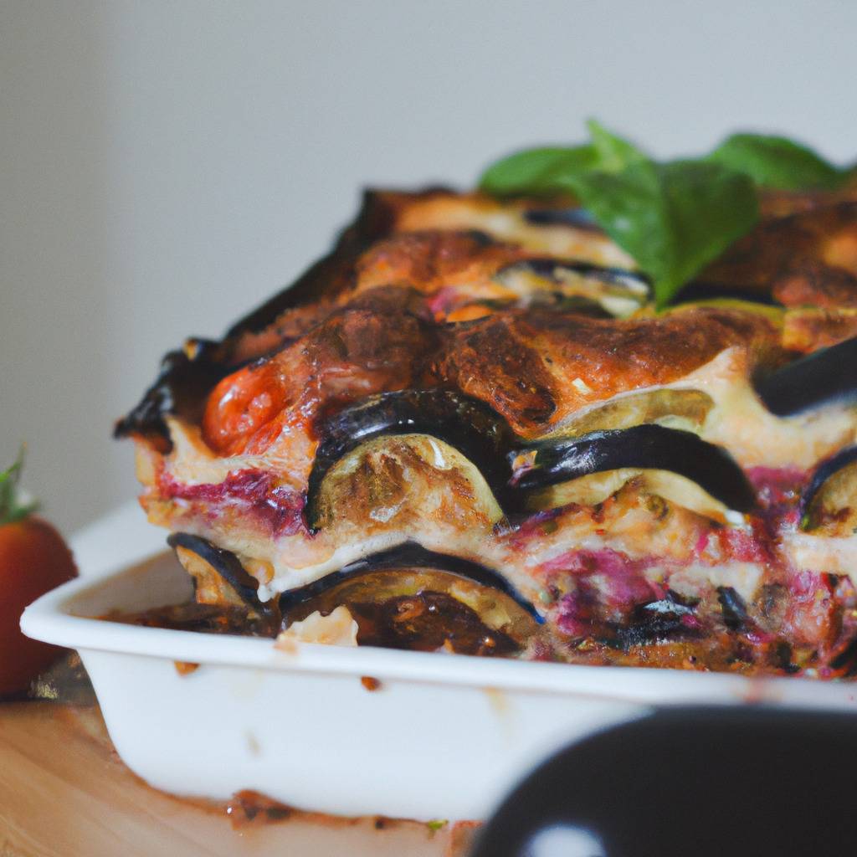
In this photo, does the eggplant slice at pixel <421, 604> lie less than 20 centimeters from the point the shot was taken from? Write 1 for yes and 0 for no. 0
Quick one: depth of the basil leaf at pixel <669, 215> in centimeters? Roughly is fine. Digits only. 41
What's nearer the camera in this picture, the spot at <715, 685> or the green basil sprig at pixel <664, 193>? spot at <715, 685>
Does the spot at <374, 568> sit beyond the 69 centimeters mark from the camera? Write 1 for yes and 0 for no. 0
Please verify whether the lens is less than 20 centimeters from the spot at <460, 248>. Write 1 for yes and 0 for no. 0
